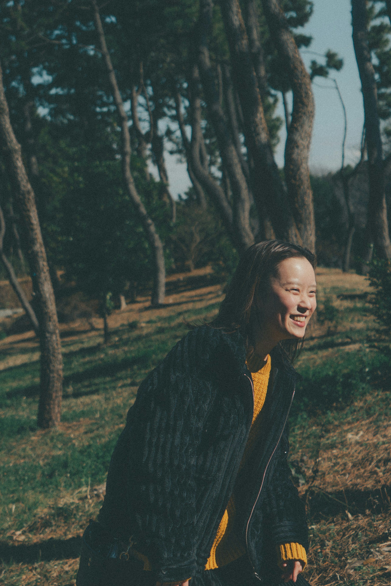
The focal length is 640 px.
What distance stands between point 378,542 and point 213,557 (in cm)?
221

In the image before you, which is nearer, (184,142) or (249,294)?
(249,294)

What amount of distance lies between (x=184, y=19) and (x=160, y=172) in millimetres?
16392

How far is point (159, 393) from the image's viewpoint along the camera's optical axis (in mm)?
1863

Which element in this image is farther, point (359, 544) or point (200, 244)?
point (200, 244)

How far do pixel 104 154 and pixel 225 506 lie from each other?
901 inches

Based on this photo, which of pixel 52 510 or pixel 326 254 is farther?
pixel 326 254

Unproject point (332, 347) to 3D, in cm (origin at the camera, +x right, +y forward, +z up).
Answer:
(222, 1038, -88)

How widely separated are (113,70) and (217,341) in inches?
903

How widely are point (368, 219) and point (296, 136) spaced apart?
16.1ft

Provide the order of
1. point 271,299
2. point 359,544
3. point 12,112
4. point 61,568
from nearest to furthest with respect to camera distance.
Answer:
point 271,299 → point 359,544 → point 61,568 → point 12,112

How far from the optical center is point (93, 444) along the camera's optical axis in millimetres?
7689

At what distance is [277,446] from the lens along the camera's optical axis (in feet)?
7.07

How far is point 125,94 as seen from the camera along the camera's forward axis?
95.2ft

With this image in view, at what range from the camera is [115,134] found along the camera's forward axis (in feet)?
90.7

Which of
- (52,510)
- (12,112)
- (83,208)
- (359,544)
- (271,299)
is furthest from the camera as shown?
(12,112)

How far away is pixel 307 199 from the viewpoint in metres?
11.3

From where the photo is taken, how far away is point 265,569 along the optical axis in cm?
214

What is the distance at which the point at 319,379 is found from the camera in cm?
745

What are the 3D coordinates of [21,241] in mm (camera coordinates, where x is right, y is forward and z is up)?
(-9225, 34560, 2688)

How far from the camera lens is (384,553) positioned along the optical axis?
3698 millimetres

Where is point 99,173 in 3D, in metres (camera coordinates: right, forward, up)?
(-2.84, 19.38, 3.53)

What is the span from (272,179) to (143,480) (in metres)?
10.1
